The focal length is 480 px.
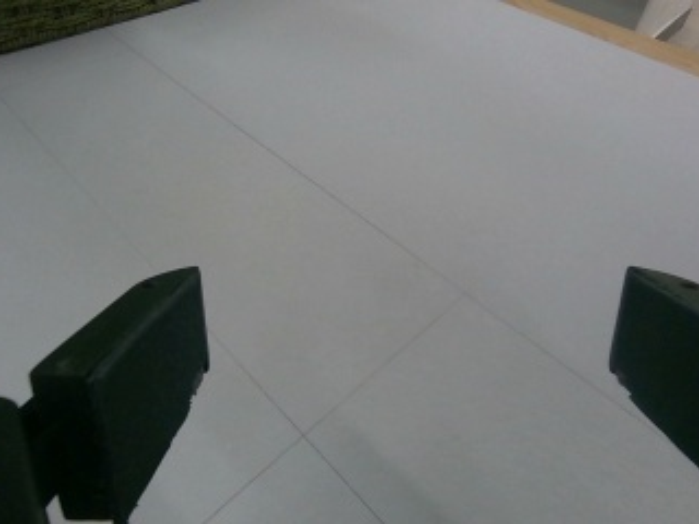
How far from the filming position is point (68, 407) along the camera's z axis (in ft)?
0.208

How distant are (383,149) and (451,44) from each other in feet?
0.502

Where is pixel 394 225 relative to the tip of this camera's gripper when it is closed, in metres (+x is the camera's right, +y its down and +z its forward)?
(0.010, -0.024, 0.125)

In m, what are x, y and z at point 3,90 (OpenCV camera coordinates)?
(-0.219, -0.109, 0.306)

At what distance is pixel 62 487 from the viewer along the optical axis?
66mm

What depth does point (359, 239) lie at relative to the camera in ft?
0.758

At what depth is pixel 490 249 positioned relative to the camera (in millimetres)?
228

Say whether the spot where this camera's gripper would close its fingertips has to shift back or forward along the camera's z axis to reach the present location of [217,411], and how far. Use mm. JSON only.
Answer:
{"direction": "forward", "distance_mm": 60}

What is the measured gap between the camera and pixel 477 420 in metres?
0.172

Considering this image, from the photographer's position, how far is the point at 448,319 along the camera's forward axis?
7.91 inches

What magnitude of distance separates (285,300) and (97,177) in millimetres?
132

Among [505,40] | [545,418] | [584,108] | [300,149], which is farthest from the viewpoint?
[505,40]

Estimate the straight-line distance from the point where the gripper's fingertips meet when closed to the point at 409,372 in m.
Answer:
0.082

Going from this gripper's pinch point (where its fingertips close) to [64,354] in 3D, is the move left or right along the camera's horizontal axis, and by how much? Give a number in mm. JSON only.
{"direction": "left", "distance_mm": 52}

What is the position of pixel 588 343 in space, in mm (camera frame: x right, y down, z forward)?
(100, 34, 194)

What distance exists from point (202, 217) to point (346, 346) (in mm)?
102

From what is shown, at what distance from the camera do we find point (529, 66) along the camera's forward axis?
35.2 cm

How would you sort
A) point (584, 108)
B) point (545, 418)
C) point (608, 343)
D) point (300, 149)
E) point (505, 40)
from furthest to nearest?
point (505, 40), point (584, 108), point (300, 149), point (608, 343), point (545, 418)

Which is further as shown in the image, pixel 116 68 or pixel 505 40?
pixel 505 40

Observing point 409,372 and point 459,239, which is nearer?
point 409,372

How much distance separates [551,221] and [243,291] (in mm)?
158

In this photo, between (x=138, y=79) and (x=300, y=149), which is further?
(x=138, y=79)

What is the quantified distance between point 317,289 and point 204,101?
16.9cm

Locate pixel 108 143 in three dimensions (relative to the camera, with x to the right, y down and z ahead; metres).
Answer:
(-0.138, -0.068, 0.274)

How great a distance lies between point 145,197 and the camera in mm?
246

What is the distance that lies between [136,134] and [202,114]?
4.0 centimetres

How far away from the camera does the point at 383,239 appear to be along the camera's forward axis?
0.232 meters
